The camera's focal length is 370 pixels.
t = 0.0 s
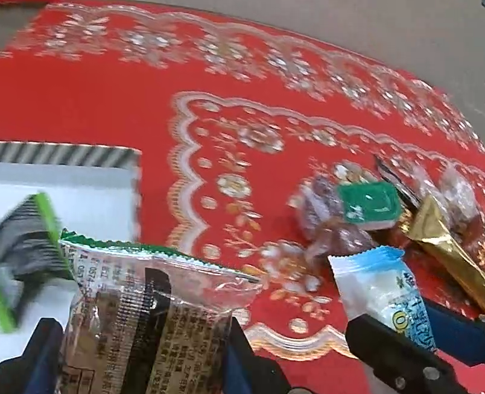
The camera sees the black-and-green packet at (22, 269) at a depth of 15.9 cm.
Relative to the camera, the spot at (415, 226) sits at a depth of 29.8 cm.
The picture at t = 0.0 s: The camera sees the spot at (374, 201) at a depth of 29.1 cm.
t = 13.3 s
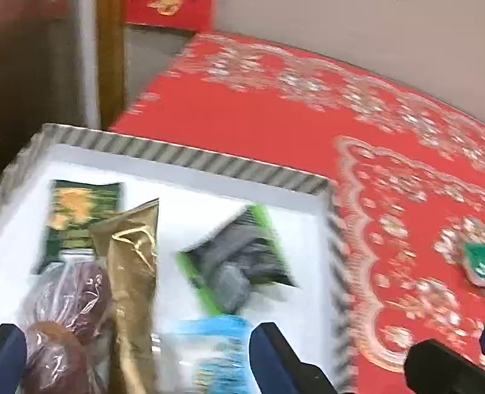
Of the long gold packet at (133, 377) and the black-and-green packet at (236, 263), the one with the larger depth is the black-and-green packet.
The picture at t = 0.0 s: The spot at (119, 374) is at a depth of 8.7 cm.
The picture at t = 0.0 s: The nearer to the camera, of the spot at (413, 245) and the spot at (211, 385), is the spot at (211, 385).
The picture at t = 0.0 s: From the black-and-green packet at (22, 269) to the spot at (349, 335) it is 15.9 cm.
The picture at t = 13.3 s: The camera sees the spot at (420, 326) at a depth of 24.4 cm.
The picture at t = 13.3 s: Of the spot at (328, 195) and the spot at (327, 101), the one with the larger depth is the spot at (327, 101).
